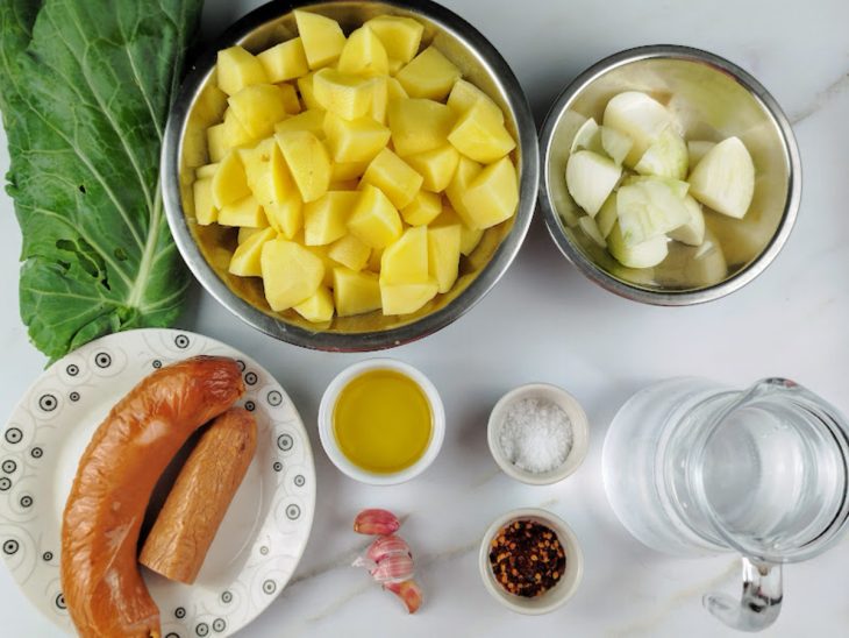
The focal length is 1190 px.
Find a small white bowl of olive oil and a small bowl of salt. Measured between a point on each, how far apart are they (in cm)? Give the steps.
Small white bowl of olive oil: pixel (382, 422), depth ≈ 72.4 cm
Small bowl of salt: pixel (537, 433), depth ≈ 70.9 cm
Gap in the image plane ≈ 9.4 cm
Depth gap = 72.4 - 70.9 = 1.5 cm
Distance = √(gap in the image plane² + depth gap²) = √(9.4² + 1.5²) = 9.5 cm
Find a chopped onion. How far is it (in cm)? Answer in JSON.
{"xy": [725, 178], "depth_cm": 69.9}
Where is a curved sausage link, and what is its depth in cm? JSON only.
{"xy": [132, 489], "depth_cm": 67.9}
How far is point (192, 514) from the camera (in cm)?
68.4
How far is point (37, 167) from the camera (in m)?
0.699
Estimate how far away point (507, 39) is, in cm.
74.7
